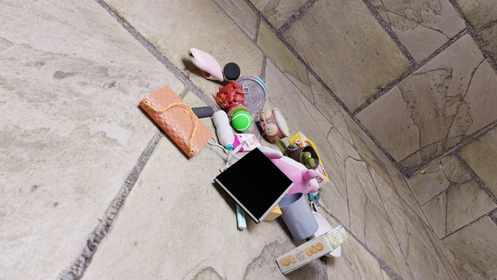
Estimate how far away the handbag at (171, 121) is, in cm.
86.2
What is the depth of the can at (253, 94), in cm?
124.8
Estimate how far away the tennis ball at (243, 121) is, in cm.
114.4
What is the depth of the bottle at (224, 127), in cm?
102.8
